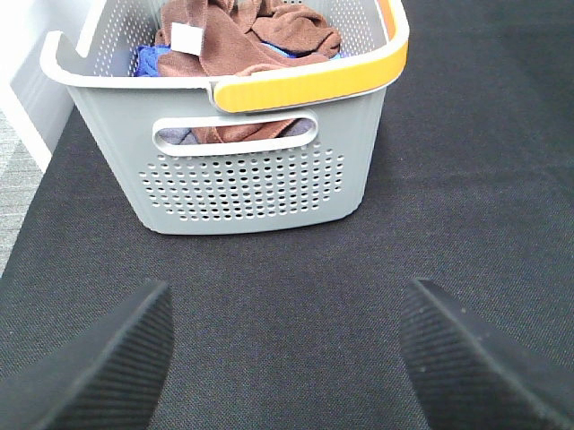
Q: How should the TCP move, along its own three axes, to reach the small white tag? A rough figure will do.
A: 9 centimetres left, 6 centimetres up and 38 centimetres forward in the hand's frame.
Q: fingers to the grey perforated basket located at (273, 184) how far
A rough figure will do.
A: 26 centimetres from the fingertips.
